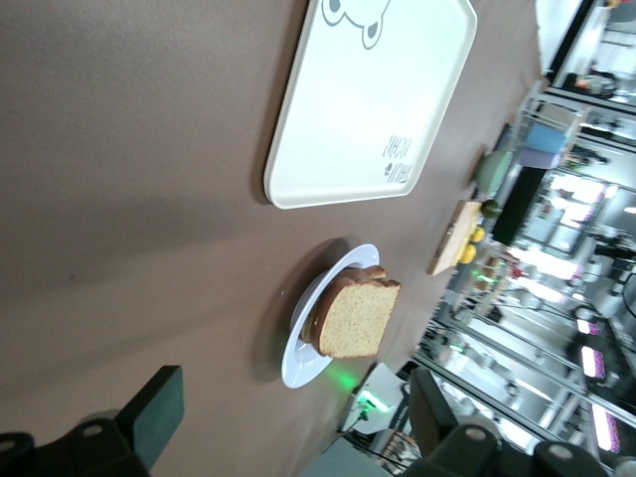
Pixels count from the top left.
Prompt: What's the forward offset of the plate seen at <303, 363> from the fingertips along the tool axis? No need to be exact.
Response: Around 35 centimeters

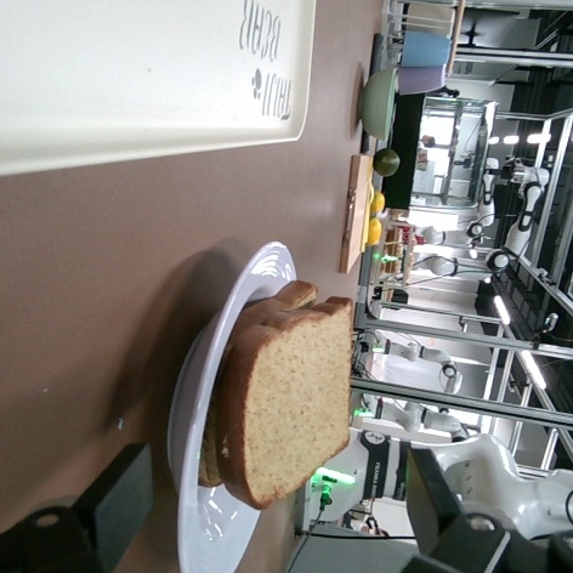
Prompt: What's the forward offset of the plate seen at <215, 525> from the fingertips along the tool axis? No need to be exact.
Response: Around 12 centimeters

